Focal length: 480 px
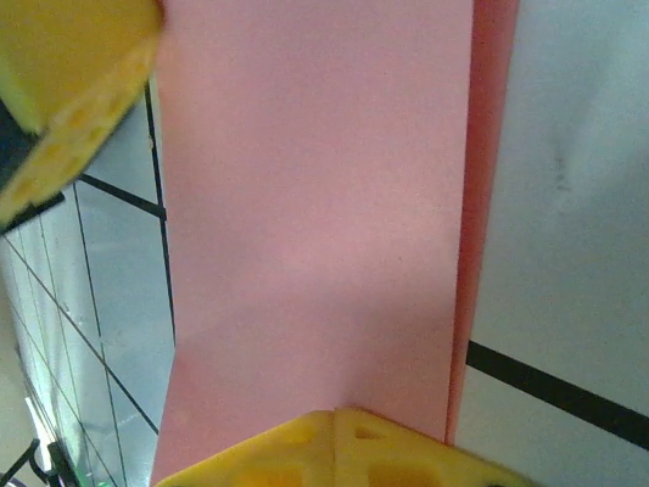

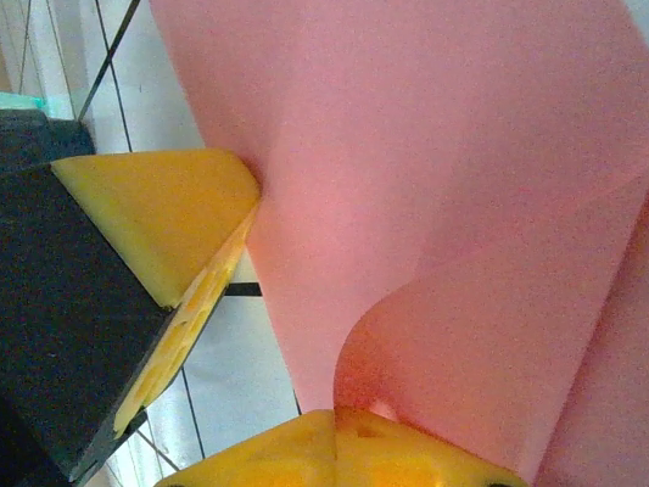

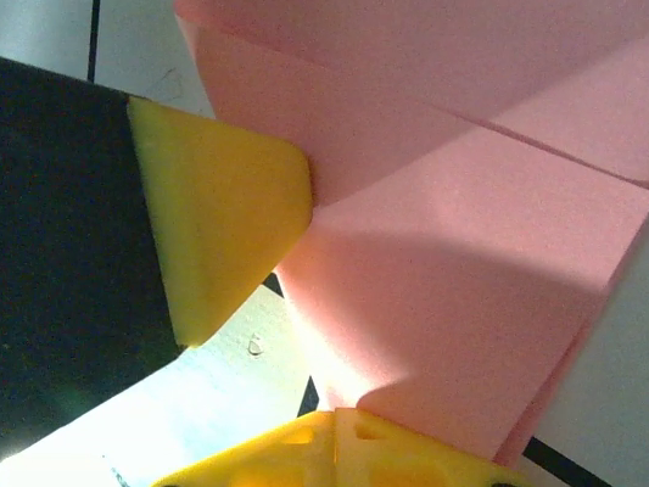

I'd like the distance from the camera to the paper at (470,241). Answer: About 3.0 in.
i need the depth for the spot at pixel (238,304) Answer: About 2.9 in.
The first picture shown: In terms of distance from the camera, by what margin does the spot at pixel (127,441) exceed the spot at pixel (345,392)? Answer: About 6.0 in.
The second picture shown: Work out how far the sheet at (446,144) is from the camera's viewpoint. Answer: About 2.8 in.
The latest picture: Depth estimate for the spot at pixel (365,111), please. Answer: About 3.3 in.
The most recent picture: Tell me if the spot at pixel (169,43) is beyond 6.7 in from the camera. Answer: No.
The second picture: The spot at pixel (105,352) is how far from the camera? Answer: About 3.3 in.
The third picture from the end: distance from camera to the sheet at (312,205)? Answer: About 3.3 in.
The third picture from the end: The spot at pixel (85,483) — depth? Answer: About 15.2 in.
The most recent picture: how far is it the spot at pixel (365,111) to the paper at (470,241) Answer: About 1.1 in.
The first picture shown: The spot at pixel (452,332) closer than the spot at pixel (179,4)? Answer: Yes.
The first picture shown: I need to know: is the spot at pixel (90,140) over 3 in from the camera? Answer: Yes.
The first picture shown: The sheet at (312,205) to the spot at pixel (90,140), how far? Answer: About 3.3 in.
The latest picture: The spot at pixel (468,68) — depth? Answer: About 2.9 in.
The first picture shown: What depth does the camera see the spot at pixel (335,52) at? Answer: About 2.8 in.
